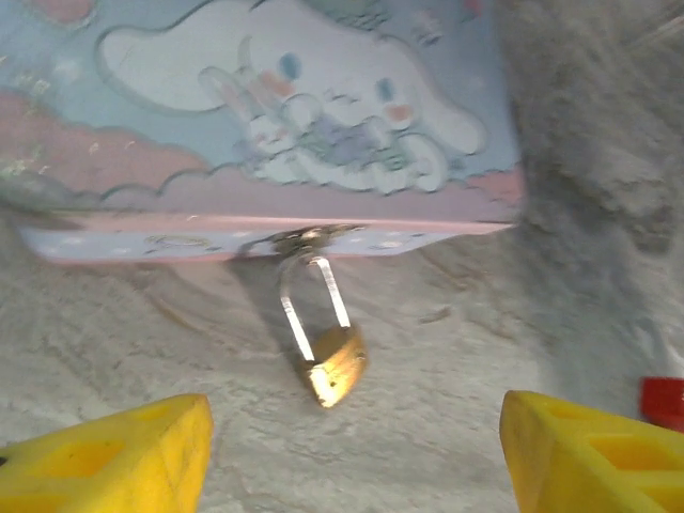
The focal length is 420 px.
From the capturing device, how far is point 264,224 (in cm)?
11.3

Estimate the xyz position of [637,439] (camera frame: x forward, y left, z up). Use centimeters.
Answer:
(6.9, -4.8, -3.0)

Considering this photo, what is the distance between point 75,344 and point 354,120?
12.0 centimetres

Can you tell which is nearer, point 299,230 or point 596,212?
point 299,230

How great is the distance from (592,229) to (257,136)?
1.058 ft

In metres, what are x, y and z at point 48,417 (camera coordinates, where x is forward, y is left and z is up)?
(0.135, 0.097, -0.052)

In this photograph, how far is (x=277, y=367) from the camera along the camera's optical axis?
0.587 ft

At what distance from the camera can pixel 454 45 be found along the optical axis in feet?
0.532

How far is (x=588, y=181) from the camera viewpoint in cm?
35.2

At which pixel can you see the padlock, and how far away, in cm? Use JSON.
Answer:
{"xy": [329, 370], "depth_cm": 17.0}

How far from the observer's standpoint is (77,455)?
0.071 meters

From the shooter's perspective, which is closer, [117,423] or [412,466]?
[117,423]

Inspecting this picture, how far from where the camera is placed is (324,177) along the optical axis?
0.120 m

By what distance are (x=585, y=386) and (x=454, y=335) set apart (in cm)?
13.1

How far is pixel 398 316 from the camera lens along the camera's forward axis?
21.8 centimetres

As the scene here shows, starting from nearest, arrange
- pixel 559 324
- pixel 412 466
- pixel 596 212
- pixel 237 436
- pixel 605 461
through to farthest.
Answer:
pixel 605 461 < pixel 237 436 < pixel 412 466 < pixel 559 324 < pixel 596 212

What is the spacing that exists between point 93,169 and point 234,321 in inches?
3.79

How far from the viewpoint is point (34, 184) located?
0.269ft
